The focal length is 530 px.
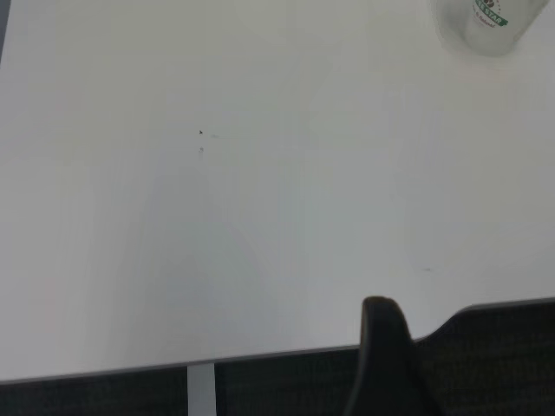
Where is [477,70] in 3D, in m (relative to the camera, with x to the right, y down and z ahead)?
(0.218, -0.162, 0.601)

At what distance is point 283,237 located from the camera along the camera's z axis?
0.52 m

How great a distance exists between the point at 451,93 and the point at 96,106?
1.276 ft

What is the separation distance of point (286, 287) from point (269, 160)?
5.46 inches

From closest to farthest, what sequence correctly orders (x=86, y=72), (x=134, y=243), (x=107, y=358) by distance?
(x=107, y=358)
(x=134, y=243)
(x=86, y=72)

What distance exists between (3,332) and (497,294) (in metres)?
0.45

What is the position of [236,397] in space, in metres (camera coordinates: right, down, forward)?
(-0.130, 0.506, 1.473)

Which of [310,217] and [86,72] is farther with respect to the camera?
[86,72]

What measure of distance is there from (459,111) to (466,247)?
0.16 m

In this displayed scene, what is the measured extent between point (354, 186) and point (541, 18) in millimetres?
322

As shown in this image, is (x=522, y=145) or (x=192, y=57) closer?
(x=522, y=145)

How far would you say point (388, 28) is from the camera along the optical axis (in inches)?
24.76

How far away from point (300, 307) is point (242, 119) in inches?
8.57

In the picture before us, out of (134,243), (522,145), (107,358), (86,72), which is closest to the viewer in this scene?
(107,358)

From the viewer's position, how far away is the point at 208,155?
55.8 cm

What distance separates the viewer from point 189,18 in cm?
63.7

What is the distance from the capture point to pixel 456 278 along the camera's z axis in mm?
498

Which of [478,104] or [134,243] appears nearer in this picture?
[134,243]

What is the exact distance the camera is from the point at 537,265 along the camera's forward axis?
1.651 ft

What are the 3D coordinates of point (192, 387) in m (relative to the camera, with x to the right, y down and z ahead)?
(-0.252, 0.484, 1.487)

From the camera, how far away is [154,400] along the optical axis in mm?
1481

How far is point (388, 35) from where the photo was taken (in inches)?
24.58

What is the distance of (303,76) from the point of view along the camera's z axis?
60.0 centimetres
